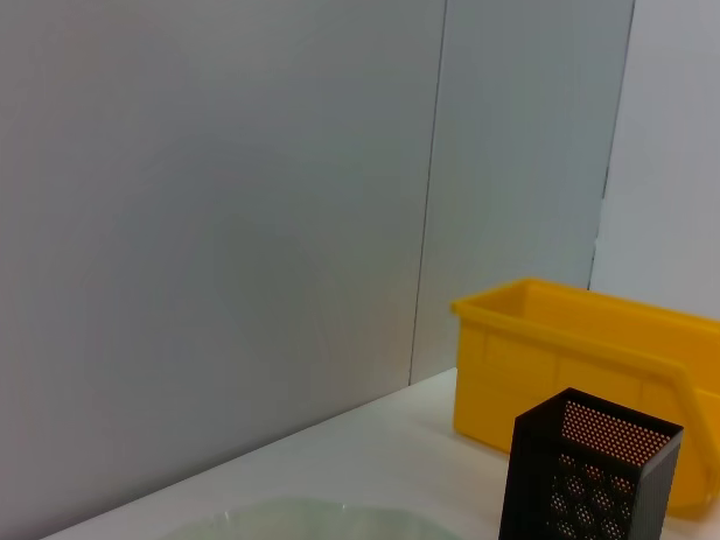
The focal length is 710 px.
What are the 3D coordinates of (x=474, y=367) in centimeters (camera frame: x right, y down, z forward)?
(9.6, 8.2, 59.6)

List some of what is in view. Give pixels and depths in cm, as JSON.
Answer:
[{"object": "pen holder", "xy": [585, 481], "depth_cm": 38.5}, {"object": "yellow bin", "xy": [573, 352], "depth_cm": 53.8}]

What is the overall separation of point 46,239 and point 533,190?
0.577 meters

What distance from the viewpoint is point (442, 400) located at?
0.700m

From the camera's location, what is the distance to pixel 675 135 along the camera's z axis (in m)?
0.923

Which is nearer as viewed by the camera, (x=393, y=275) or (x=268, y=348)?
(x=268, y=348)

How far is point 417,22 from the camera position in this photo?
620 mm

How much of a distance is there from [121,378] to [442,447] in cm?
27.6

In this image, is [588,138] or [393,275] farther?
[588,138]

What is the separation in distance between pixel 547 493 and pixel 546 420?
5.4 centimetres

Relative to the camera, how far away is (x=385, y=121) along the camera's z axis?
0.615m

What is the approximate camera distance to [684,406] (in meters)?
0.491

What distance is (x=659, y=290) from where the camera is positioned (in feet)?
3.165

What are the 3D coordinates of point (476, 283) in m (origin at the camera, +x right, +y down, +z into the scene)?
(0.129, 0.016, 0.786)

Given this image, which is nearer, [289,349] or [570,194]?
[289,349]

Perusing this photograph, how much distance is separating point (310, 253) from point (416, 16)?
226 millimetres

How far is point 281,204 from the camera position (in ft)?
1.792

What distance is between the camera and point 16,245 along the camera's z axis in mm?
406
